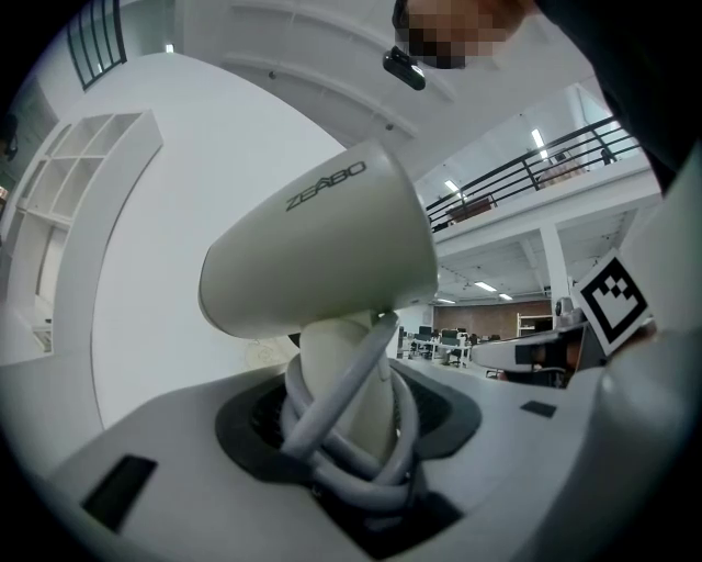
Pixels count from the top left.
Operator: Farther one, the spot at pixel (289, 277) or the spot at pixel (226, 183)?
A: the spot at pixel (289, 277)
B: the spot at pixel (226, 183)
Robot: B
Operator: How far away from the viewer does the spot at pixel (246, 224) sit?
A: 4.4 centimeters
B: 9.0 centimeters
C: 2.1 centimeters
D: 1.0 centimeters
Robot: B
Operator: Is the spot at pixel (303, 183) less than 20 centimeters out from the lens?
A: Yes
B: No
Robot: A
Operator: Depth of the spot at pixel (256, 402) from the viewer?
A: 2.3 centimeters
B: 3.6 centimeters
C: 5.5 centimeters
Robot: C
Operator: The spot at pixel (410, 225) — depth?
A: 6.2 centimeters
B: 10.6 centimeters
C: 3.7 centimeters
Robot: A
